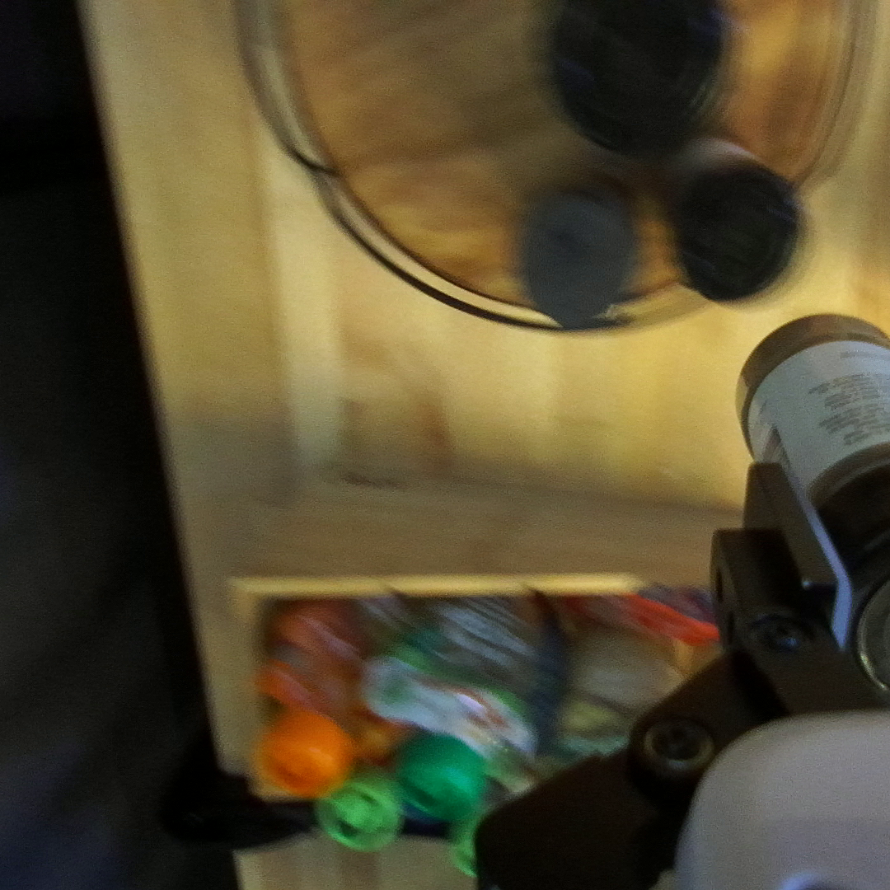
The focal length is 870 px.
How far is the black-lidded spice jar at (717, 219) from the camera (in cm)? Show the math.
Real size ≈ 4.1 cm
Edge pixels: (670, 219), (801, 219)
Size in the image = 801 − 670 = 131 px
Distance = focal length × real size ÷ size in the image = 870 × 4.1 ÷ 131 = 27.2 cm
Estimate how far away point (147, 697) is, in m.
0.728
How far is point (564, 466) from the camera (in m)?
0.463
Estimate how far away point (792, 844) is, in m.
0.070
